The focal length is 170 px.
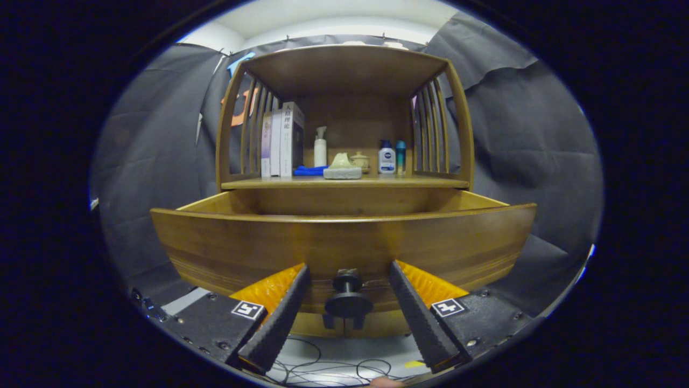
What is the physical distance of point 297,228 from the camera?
0.13 m

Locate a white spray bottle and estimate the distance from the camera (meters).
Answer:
[321, 146], 0.579 meters

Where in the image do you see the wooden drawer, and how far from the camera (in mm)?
(344, 242), 138 mm

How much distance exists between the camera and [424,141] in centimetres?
51.1

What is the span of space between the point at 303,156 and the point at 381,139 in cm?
30.7

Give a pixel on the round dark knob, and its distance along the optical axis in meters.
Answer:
(347,302), 0.101 meters

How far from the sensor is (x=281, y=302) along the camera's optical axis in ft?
0.26

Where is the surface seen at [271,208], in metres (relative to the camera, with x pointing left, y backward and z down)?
(0.195, -0.404, 0.034)

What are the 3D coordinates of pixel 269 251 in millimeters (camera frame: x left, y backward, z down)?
(72, -138, 58)

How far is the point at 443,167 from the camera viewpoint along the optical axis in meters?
0.41

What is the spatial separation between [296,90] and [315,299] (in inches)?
27.38

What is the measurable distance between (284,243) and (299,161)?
49.6 centimetres

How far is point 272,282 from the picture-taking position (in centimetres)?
10.1

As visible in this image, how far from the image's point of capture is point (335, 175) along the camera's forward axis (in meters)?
0.32

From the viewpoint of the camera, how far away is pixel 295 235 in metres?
0.14

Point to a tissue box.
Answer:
[343,172]

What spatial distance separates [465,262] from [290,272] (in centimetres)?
18.2

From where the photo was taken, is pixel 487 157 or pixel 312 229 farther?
pixel 487 157

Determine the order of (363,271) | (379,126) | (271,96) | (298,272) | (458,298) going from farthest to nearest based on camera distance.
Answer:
(379,126), (271,96), (363,271), (298,272), (458,298)

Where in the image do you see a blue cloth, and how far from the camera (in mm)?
[309, 171], 492 mm

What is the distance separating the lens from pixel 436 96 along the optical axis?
1.313 feet

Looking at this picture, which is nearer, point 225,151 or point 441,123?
point 225,151
